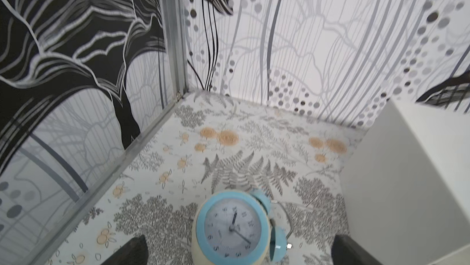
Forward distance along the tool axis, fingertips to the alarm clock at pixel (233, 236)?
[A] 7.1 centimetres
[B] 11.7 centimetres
[A]
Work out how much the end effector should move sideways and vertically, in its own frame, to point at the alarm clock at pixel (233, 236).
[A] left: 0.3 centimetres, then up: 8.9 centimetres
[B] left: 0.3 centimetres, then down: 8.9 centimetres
[B]
